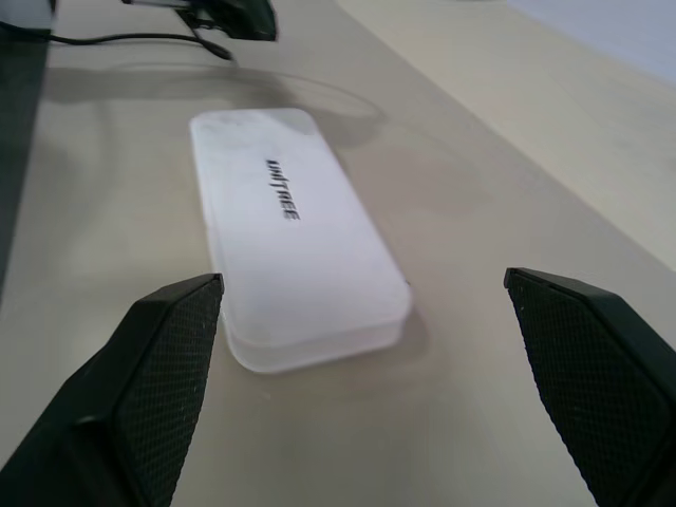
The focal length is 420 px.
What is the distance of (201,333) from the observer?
0.280 ft

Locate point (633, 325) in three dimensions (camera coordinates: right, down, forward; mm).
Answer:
(49, 12, 67)

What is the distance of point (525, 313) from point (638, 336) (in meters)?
0.029

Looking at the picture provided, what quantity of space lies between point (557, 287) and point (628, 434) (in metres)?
0.029

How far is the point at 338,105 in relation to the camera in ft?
1.282

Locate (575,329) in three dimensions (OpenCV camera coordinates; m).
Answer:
(0.044, 0.014, 0.074)

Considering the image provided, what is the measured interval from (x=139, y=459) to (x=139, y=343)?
0.017 m

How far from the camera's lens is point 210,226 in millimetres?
244

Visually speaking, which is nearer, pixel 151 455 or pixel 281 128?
pixel 151 455

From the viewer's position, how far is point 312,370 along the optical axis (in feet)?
0.648

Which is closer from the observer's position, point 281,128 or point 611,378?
point 611,378

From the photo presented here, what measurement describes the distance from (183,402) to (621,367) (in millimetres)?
72

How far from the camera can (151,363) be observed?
0.063 meters

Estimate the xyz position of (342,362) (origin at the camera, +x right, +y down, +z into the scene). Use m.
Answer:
(0.005, 0.053, 0.202)

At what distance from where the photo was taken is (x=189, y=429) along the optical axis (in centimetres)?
7.7

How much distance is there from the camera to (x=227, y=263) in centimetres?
22.6

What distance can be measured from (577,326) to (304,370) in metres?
0.142

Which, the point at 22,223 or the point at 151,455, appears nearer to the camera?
the point at 151,455

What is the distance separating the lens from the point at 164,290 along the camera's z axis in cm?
8.0

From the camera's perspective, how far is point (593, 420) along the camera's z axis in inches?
2.71

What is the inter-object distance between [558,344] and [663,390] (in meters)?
0.023
